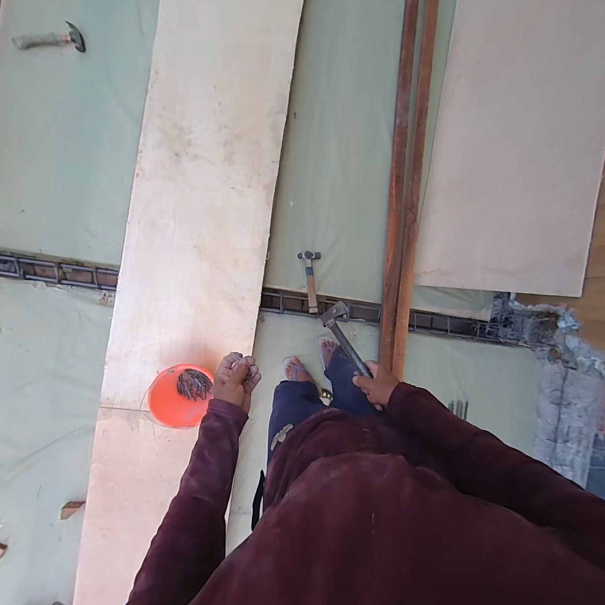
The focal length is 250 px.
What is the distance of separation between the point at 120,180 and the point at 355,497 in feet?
4.866

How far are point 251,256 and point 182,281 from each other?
309mm

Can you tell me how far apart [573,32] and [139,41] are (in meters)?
1.738

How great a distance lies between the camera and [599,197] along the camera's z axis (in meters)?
0.869

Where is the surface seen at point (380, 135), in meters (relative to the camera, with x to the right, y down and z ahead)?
(0.385, -0.823, 1.255)

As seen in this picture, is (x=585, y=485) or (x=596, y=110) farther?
(x=585, y=485)

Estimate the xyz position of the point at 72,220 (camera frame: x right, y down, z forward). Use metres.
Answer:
(-1.053, -0.374, 1.168)

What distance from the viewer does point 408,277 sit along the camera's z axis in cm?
121.1

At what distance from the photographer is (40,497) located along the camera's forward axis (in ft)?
4.028

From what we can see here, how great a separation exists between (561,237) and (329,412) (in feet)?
3.401

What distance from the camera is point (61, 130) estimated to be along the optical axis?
45.87 inches

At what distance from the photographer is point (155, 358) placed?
3.609 ft

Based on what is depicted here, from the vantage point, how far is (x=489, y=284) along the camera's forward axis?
104.8cm

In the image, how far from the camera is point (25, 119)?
1.140m

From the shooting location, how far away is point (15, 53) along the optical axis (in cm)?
112.0

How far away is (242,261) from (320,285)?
1.268 feet

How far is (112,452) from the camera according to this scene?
1.075 meters

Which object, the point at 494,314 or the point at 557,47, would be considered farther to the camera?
the point at 494,314

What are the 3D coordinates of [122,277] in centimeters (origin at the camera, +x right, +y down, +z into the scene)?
(-76.0, -10.6, 107.7)

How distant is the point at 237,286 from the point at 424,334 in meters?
0.990

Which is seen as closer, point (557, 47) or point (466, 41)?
point (557, 47)
